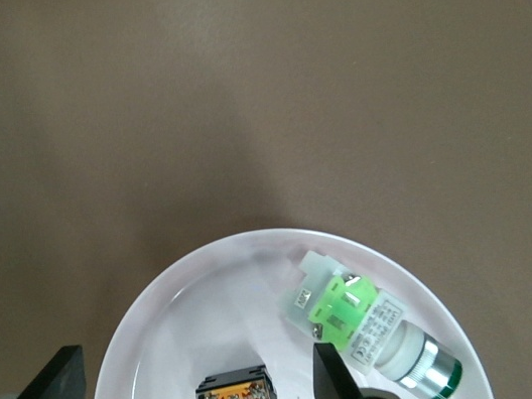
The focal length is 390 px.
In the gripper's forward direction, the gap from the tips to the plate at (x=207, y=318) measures 39 millimeters.
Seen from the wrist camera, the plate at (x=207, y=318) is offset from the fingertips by 2 millimeters to the right.
